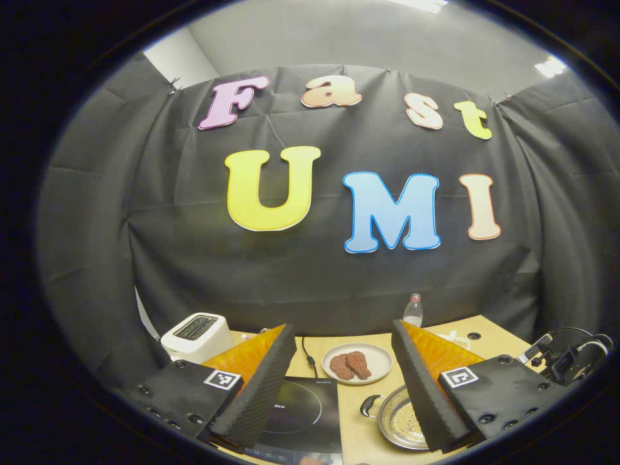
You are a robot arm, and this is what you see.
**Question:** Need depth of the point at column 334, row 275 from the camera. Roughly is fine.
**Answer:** 68 centimeters

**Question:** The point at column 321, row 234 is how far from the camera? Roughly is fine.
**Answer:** 68 centimeters

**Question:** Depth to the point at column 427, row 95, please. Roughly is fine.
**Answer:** 68 centimeters

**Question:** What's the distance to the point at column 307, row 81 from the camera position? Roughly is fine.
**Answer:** 75 centimeters

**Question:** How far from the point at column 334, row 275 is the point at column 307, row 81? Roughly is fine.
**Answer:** 101 centimeters

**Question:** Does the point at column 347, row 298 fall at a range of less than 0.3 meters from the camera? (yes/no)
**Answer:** no

